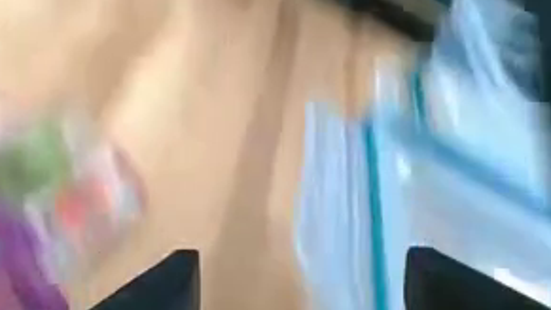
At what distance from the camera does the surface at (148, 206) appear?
Maybe 26.3 centimeters.
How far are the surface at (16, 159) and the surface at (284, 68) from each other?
23.0 centimeters or so.
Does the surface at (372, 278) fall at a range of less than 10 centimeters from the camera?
No.
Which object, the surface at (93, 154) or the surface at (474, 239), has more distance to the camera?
The surface at (474, 239) is farther.
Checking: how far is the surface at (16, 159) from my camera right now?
It's roughly 24.3 centimeters from the lens.
